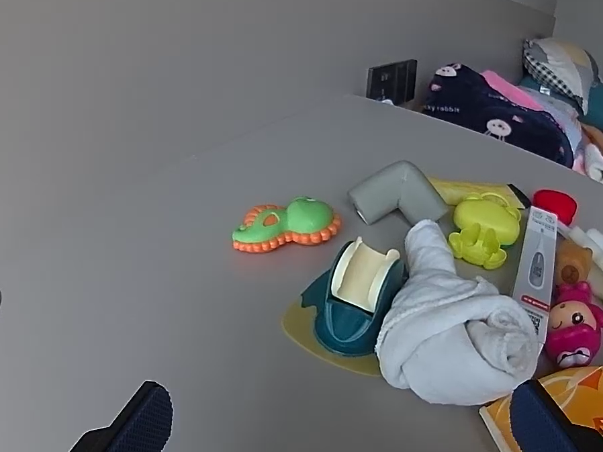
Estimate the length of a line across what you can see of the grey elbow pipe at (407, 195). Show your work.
True span ~ 6.0 cm
Edges: (367, 222), (429, 181)
Span in pixels = sqrt((429 - 367)**2 + (222 - 181)**2) = 74 px
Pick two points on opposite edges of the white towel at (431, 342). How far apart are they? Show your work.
True span ~ 7.3 cm
Edges: (392, 384), (490, 283)
Span in pixels = sqrt((490 - 392)**2 + (384 - 283)**2) = 141 px
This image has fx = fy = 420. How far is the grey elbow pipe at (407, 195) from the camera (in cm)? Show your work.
Depth = focal length * true span / span in pixels = 420 * 6.0 / 74 = 34.1 cm
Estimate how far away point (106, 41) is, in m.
0.261
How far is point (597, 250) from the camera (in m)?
0.284
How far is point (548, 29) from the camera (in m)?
2.070
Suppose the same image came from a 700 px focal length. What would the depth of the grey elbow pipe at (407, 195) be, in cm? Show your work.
Depth = focal length * true span / span in pixels = 700 * 6.0 / 74 = 56.8 cm
